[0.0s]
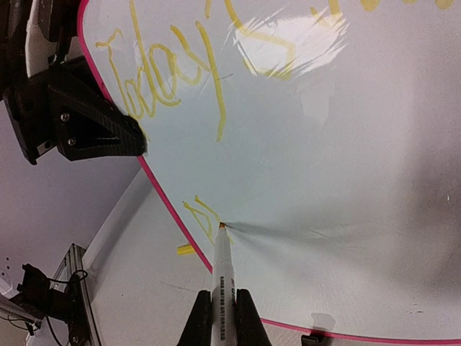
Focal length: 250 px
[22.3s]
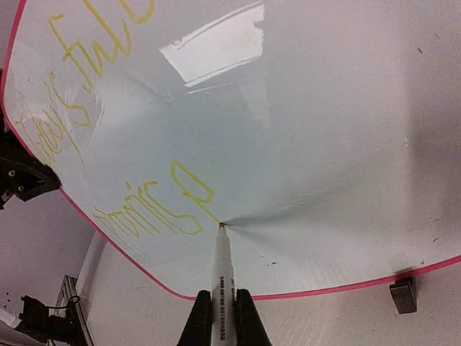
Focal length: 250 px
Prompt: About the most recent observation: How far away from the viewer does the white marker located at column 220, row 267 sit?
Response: 111 mm.

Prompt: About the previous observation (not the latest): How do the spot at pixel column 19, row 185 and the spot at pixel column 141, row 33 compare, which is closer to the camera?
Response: The spot at pixel column 141, row 33.

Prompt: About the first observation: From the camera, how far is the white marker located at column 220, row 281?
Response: 101 mm.

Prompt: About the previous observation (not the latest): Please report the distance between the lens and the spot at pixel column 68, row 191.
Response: 517 mm.

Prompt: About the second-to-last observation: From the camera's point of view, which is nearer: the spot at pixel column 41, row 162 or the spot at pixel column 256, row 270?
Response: The spot at pixel column 256, row 270.

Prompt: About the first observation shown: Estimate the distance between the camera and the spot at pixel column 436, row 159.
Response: 67 mm.

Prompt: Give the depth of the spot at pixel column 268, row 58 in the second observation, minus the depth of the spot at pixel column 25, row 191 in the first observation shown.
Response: -376 mm.

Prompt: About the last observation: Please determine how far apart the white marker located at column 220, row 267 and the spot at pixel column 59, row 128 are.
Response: 143 mm.

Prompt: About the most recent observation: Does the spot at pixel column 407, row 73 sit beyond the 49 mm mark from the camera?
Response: Yes.

